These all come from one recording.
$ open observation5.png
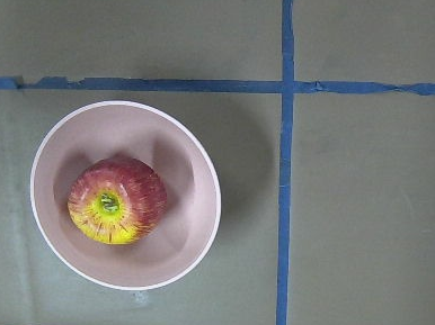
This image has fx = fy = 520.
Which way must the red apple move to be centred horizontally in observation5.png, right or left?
Right
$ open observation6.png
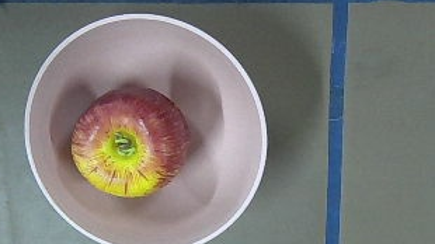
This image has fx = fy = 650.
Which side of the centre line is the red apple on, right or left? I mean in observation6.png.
Left
